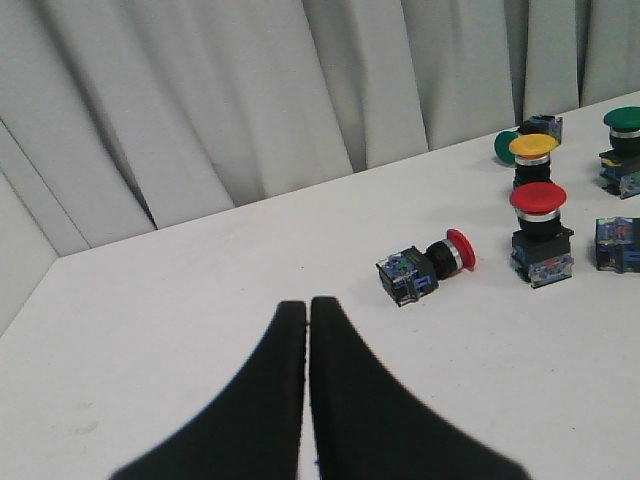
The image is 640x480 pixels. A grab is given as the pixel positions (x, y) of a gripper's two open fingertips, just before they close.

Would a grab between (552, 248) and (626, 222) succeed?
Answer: No

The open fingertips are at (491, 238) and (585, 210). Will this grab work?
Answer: Yes

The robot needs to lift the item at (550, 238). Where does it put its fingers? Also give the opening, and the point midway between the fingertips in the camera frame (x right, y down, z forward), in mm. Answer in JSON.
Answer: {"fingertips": [[498, 229], [583, 223]], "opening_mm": 61, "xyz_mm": [173, 7, 390]}

